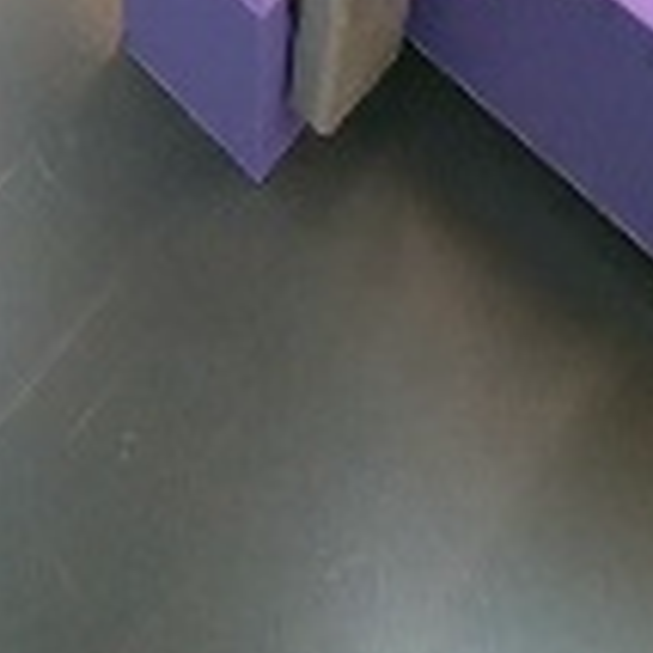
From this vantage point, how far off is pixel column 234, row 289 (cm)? 14.3 centimeters
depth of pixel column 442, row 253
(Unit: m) 0.149 meters
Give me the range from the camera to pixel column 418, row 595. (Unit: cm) 13.1 centimeters
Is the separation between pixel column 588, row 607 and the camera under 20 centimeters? yep
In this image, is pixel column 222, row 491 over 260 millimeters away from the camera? nope
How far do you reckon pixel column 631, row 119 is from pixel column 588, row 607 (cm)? 5.2 centimeters
